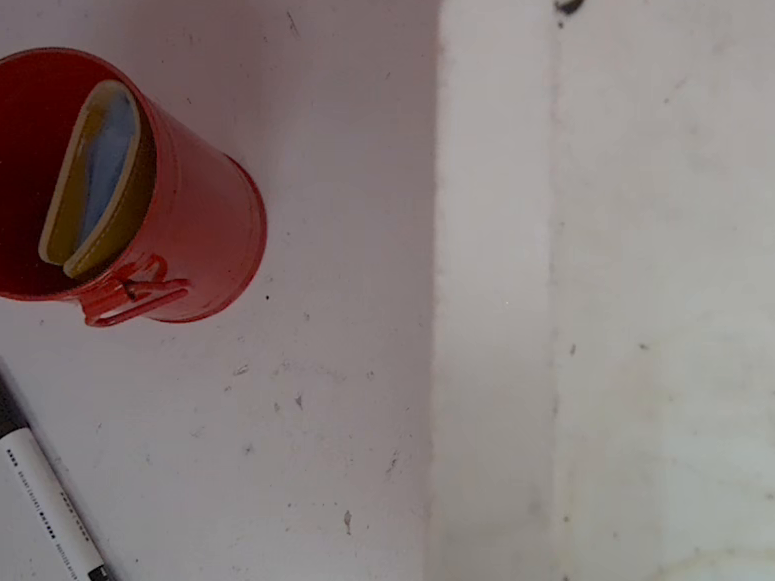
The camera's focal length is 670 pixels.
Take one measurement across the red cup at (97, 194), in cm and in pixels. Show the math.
True size: about 8.8 cm
Edges: (17, 298), (163, 111)
Size in pixels = sqrt((163 - 17)^2 + (298 - 111)^2) = 237 px
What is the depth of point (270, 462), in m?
0.350
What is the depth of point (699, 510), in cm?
11.9
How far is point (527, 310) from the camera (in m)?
0.084
